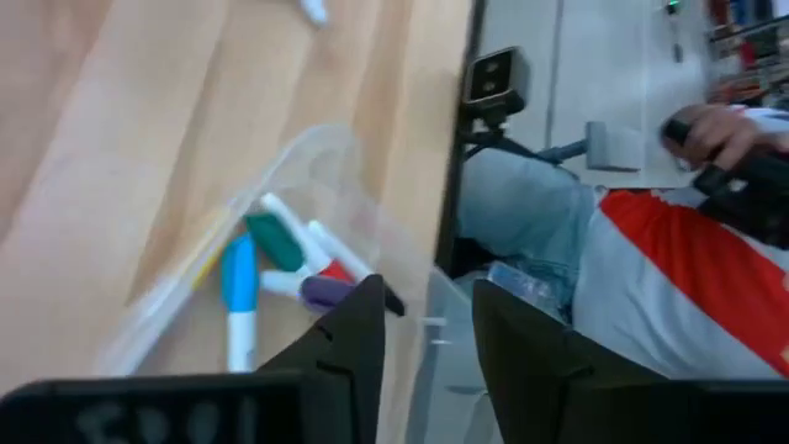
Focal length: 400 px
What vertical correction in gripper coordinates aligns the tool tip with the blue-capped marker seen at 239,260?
The up/down offset of the blue-capped marker seen at 239,260 from the tool axis, in the gripper's own frame, is 2.4 cm down.
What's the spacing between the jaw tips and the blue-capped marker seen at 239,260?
Distance from the claw tips to the blue-capped marker seen at 239,260 is estimated at 11.4 cm.
